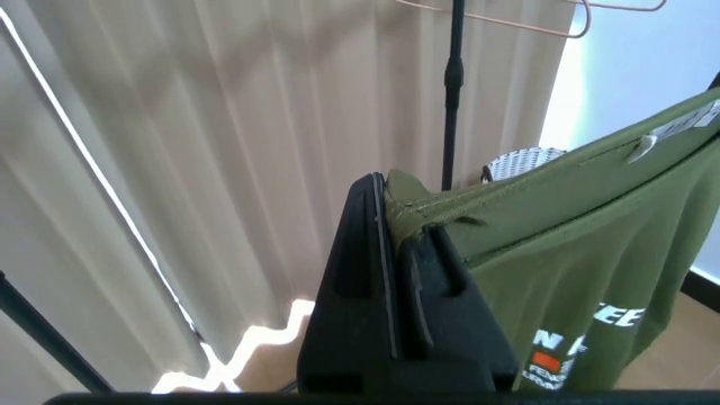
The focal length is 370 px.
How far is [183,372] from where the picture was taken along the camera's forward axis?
1.018m

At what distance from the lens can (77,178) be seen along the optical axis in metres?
0.632

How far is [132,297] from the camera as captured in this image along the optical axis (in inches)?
32.60

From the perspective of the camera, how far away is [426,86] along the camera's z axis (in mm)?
970

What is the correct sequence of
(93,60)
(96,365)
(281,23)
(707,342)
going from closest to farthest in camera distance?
(93,60) < (281,23) < (96,365) < (707,342)

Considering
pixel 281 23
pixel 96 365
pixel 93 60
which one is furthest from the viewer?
pixel 96 365

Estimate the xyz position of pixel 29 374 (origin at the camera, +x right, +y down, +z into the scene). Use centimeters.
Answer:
(-71.9, 38.9, 79.3)

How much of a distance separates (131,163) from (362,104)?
50.9cm

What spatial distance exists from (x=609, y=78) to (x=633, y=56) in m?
0.084

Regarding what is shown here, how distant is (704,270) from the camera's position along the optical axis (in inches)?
43.32

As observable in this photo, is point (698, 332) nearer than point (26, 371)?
No

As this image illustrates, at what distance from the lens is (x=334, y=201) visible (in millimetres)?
1019

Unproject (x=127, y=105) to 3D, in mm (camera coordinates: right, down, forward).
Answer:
(-404, -164, 640)

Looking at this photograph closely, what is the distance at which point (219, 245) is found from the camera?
0.886m

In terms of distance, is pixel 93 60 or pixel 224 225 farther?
pixel 224 225

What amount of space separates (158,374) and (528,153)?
123.1cm

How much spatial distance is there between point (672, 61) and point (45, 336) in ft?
4.878

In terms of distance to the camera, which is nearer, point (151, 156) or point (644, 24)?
point (151, 156)

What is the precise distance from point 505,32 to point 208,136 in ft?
2.787

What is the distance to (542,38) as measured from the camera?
3.660ft

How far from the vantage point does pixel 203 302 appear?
0.928 meters

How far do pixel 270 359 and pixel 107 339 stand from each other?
431 millimetres

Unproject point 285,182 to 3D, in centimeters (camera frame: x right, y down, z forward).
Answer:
(-17.3, -3.9, 88.5)
